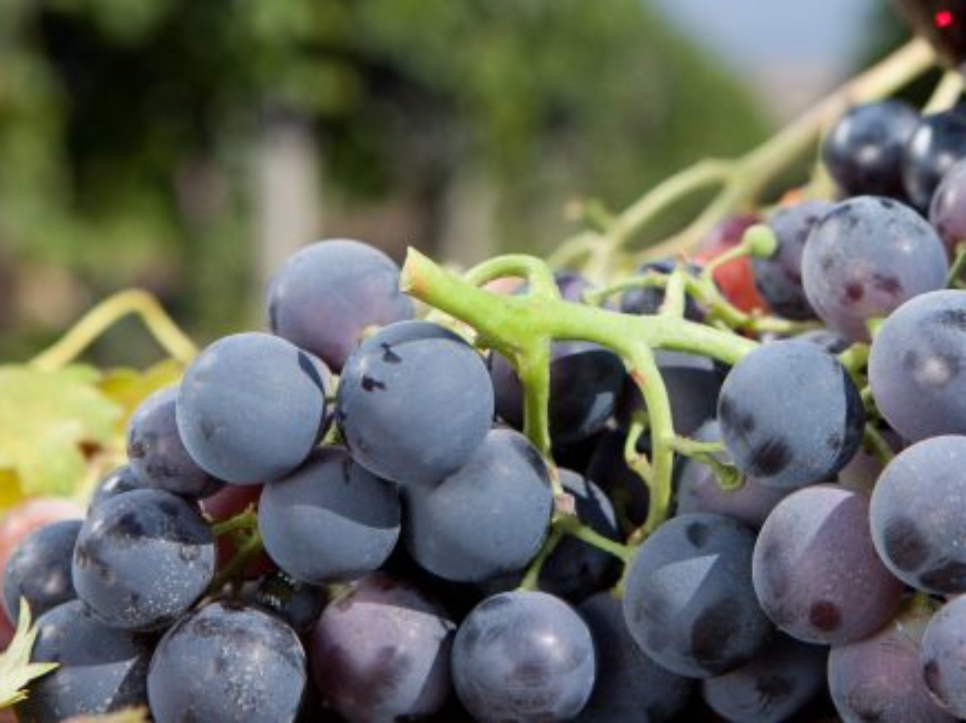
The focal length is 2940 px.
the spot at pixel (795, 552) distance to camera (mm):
374
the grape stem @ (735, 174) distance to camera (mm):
500
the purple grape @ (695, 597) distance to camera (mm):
377
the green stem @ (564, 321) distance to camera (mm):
380
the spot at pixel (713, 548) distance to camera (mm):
381
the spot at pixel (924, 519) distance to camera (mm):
365
